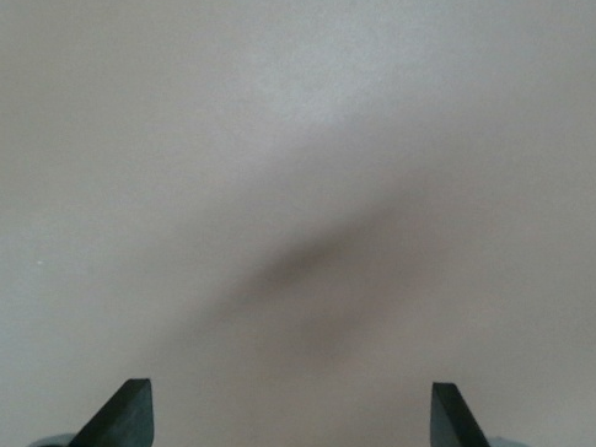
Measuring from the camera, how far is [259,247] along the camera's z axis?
39.2 cm

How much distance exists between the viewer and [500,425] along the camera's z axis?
0.411 m

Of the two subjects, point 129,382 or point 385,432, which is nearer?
point 129,382

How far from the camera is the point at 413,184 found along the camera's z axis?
37.4 centimetres

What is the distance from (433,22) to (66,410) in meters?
0.448

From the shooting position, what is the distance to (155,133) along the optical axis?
37.9 centimetres

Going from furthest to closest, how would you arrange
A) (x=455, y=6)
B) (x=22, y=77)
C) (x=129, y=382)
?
(x=22, y=77)
(x=455, y=6)
(x=129, y=382)

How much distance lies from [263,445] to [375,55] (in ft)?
1.134

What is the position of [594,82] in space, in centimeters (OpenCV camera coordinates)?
(22.8, -10.9, 35.0)

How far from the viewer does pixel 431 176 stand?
37.2cm

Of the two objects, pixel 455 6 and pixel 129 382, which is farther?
pixel 455 6

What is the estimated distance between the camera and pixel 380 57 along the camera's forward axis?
357mm

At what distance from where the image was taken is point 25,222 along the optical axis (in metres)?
0.399

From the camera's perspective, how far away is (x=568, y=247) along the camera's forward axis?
376mm

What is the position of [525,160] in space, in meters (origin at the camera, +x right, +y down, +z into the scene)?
(0.180, -0.050, 0.365)

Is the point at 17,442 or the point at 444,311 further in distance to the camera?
the point at 17,442

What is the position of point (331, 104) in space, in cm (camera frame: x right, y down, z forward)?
(2.6, -9.2, 36.6)

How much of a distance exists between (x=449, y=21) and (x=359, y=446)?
0.364 metres

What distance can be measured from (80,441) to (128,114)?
0.303 meters

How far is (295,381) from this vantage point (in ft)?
1.357

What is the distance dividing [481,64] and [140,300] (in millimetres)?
333

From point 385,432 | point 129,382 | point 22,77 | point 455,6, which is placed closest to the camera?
point 129,382

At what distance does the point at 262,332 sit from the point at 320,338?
0.049 m
